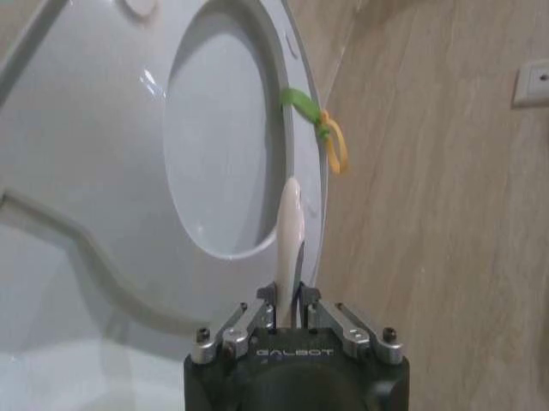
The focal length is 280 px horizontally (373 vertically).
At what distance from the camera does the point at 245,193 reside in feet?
1.435

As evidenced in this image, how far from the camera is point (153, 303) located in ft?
0.982

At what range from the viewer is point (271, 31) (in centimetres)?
46.5

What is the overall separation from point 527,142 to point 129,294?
77.4 cm

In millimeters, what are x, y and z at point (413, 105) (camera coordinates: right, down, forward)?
(400, -217, 810)

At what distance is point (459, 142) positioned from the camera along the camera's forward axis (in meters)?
0.687

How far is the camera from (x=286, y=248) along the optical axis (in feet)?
0.688

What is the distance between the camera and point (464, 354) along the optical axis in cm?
53.0

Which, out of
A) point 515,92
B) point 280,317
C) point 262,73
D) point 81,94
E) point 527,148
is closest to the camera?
point 280,317

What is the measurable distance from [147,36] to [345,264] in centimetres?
63.3

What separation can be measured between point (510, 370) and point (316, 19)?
0.895m

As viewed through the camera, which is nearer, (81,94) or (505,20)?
(81,94)

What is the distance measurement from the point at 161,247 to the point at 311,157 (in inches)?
10.92

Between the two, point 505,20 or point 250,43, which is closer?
point 250,43

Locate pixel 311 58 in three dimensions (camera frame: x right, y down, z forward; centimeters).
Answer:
(12.2, -38.0, 96.5)

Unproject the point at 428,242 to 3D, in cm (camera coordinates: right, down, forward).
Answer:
(35.5, 6.6, 64.7)

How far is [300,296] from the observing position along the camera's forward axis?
0.660 feet

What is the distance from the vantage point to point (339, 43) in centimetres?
108.0

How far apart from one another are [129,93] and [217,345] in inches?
7.95

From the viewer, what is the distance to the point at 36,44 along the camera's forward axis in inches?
8.31

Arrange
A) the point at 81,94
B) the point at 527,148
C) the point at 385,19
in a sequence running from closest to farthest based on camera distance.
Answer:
the point at 81,94 < the point at 527,148 < the point at 385,19

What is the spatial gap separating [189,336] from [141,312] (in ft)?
0.224
